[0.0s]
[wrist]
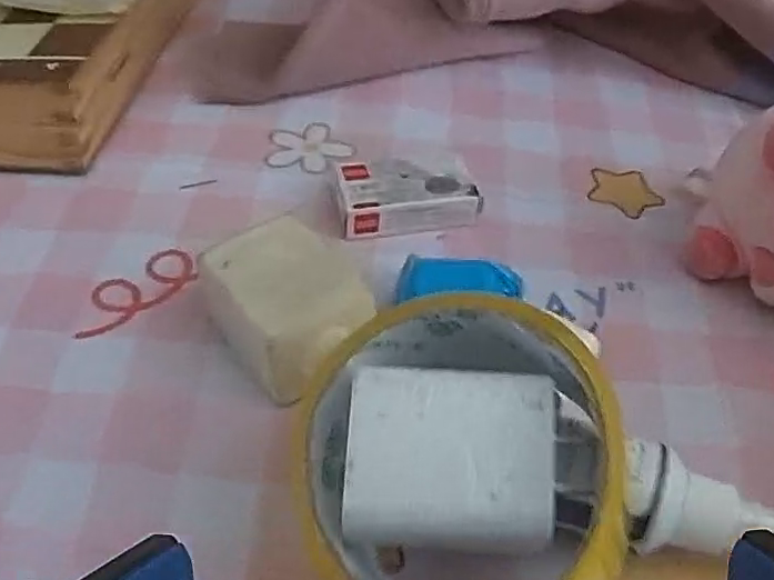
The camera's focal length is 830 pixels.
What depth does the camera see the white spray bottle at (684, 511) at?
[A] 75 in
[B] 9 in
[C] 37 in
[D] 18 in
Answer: B
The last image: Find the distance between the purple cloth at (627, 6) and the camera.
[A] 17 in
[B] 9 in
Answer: A
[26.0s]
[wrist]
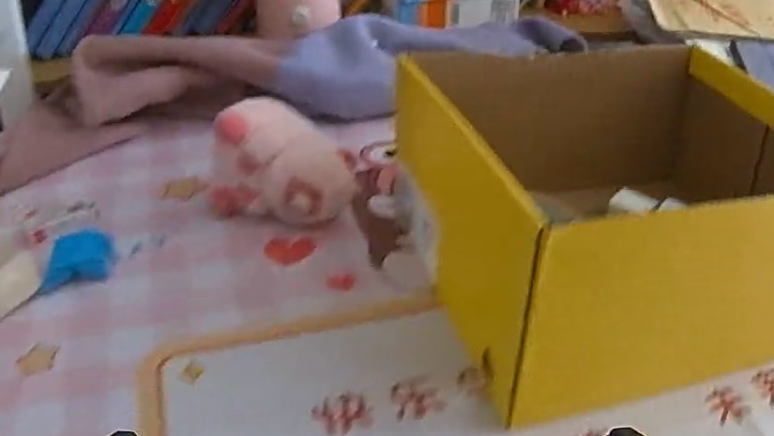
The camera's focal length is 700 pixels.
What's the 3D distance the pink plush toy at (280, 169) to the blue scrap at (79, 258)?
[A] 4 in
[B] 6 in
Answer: B
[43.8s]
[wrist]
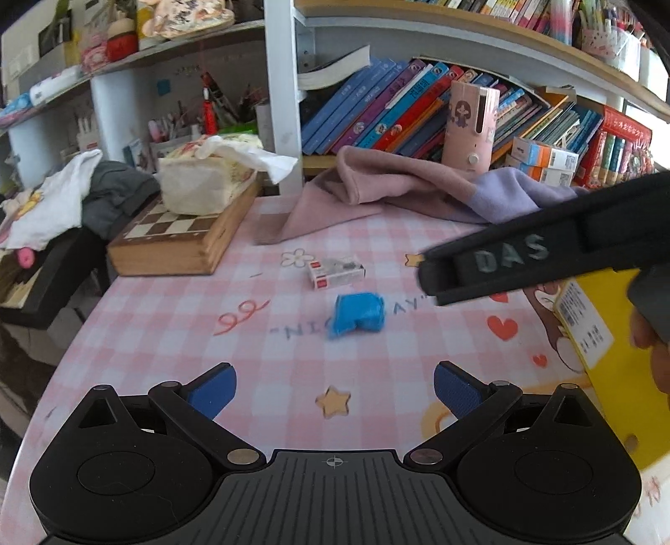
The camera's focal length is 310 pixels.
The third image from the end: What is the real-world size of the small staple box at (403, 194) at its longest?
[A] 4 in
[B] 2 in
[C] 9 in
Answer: B
